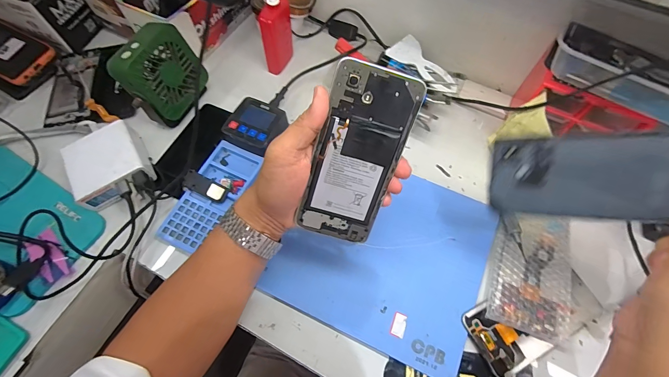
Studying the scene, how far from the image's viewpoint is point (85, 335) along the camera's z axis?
417 millimetres

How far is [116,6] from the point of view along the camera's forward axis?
1.541 ft

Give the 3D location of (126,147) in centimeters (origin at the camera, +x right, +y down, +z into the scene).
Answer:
(-26.4, -5.2, 41.6)

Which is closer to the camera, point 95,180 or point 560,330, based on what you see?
point 560,330

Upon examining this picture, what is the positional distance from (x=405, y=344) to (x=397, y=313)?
0.032 m

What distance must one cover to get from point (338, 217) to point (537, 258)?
25.9cm

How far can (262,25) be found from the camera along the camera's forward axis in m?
0.449

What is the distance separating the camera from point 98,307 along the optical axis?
0.418 m

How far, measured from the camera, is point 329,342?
36.0cm

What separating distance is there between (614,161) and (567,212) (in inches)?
2.02

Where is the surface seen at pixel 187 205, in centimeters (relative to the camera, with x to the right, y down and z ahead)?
(-18.6, 2.2, 41.5)

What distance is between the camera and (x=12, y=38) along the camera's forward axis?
19.54 inches

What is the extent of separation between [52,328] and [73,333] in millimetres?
35

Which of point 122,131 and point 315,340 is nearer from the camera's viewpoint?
point 315,340

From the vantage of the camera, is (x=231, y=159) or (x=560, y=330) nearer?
(x=560, y=330)

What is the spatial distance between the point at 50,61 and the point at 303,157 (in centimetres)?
48.5

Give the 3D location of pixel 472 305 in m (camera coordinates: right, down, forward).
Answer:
(0.158, 0.133, 0.371)

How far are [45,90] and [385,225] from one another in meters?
0.563

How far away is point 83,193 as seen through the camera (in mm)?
391

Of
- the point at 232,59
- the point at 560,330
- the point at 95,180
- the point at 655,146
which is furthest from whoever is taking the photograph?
the point at 232,59

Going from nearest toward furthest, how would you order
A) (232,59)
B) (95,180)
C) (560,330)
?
1. (560,330)
2. (95,180)
3. (232,59)

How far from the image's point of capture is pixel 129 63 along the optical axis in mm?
389

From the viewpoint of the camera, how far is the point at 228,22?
545 mm
